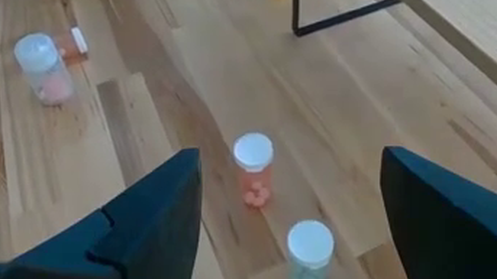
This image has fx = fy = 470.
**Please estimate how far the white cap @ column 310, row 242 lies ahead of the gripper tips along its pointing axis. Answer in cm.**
around 12.5cm

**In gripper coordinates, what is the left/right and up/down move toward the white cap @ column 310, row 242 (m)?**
0.021m right and 0.123m down

